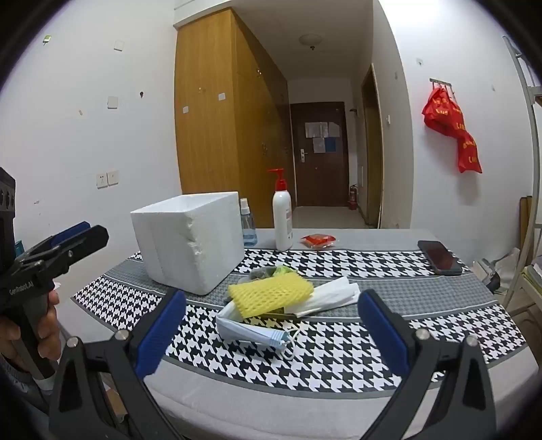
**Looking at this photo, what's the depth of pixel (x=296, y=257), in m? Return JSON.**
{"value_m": 0.48}

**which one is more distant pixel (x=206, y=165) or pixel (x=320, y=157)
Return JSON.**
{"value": "pixel (x=320, y=157)"}

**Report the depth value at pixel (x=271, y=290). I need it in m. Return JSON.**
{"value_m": 0.28}

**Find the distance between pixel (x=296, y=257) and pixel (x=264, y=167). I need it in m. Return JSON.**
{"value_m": 1.83}

